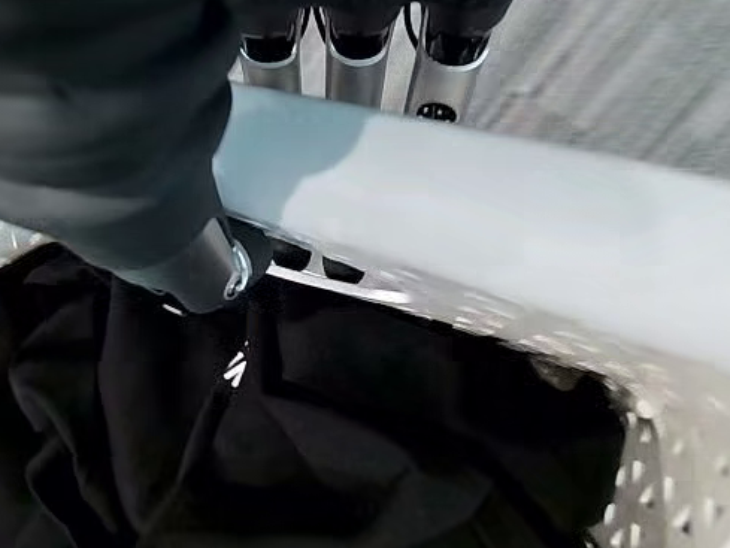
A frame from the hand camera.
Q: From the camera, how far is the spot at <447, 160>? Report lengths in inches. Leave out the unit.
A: 3.3
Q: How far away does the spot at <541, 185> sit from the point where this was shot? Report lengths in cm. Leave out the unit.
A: 8.8
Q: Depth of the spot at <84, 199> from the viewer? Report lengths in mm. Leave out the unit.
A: 47
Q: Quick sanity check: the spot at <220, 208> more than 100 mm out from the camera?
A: no
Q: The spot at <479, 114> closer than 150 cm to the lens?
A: yes
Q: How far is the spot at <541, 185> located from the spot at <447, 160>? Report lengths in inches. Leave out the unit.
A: 0.7
